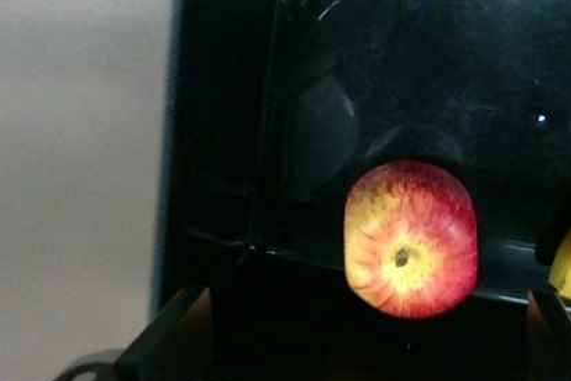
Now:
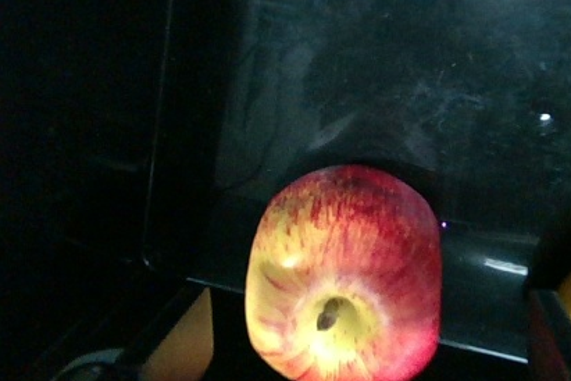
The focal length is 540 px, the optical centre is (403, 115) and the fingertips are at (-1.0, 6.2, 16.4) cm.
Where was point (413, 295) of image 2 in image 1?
[459, 238]
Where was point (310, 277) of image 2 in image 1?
[390, 229]
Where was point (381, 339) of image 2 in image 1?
[439, 271]
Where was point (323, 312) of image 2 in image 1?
[398, 255]
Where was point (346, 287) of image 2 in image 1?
[414, 235]
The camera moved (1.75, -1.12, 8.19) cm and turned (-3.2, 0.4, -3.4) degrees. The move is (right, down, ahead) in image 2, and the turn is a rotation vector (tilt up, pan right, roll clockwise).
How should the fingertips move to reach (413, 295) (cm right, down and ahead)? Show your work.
Same point in image 1: (459, 238)
Lens distortion: small
Corrected for the turn = (459, 238) rotated by (3.2, -0.4, 3.4) degrees = (448, 210)
Disparity in y = 210 − 295 = -85 px
Pixels from centre = 210 − 115 = 95 px
Depth = (focal length × move down − pixels from centre × move ahead) / disparity = (540 × (-1.12) − 95 × 8.19) / (-85) = (-604.8 − 778.05) / (-85) = -1382.85 / (-85) = 16.3 cm
Right of the camera = (x − centre x) × depth / focal length = (413 − 403) × 16.3 / 540 = 0.3 cm
Down from the camera = (y − centre y) × depth / focal length = (295 − 115) × 16.3 / 540 = 5.4 cm
From the fingertips = (right, down, depth) − fingertips = (0.3, 5.4, 16.3) − (-1.0, 6.2, 16.4) = (1.3, -0.8, -0.1) cm
Between the fingers? yes
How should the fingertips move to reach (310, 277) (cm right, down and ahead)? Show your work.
Same point in image 1: (390, 229)
Lens distortion: small
Corrected for the turn = (390, 229) rotated by (3.2, -0.4, 3.4) degrees = (381, 197)
Disparity in y = 197 − 277 = -80 px
Pixels from centre = 197 − 115 = 82 px
Depth = (focal length × move down − pixels from centre × move ahead) / disparity = (540 × (-1.12) − 82 × 8.19) / (-80) = (-604.8 − 671.58) / (-80) = -1276.38 / (-80) = 16.0 cm
Right of the camera = (x − centre x) × depth / focal length = (310 − 403) × 16.0 / 540 = -2.8 cm
Down from the camera = (y − centre y) × depth / focal length = (277 − 115) × 16.0 / 540 = 4.8 cm
From the fingertips = (right, down, depth) − fingertips = (-2.8, 4.8, 16.0) − (-1.0, 6.2, 16.4) = (-1.8, -1.4, -0.4) cm
Between the fingers? maybe
